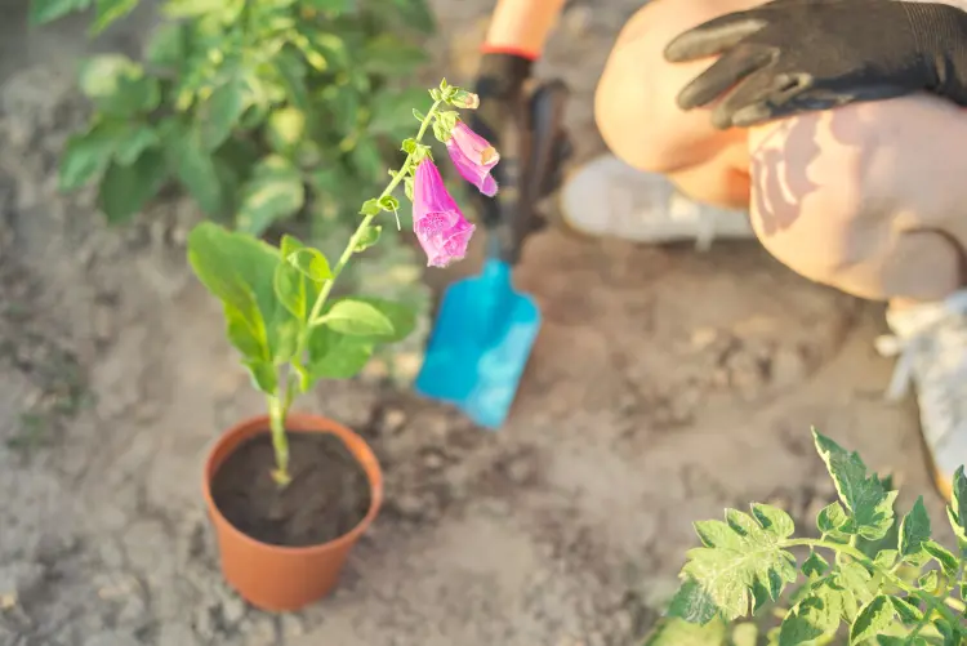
Relative to the camera, the terracotta pot near (285, 562) sits at a depth of 114 cm.
By my estimate, the white sneaker near (642, 206) is 143 cm from the camera.
The width across the terracotta pot near (285, 562) works out to 13 cm.
The foxglove plant near (304, 277) is roughly 14 cm across.
